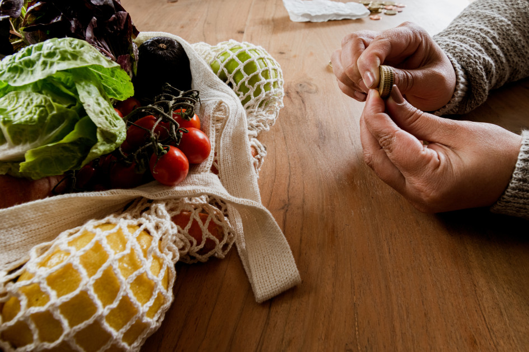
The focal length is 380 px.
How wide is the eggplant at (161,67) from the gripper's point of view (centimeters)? 9.7
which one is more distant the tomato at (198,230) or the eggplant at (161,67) eggplant
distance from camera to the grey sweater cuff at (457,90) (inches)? 23.0
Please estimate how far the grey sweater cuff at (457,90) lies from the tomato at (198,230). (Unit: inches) 17.8
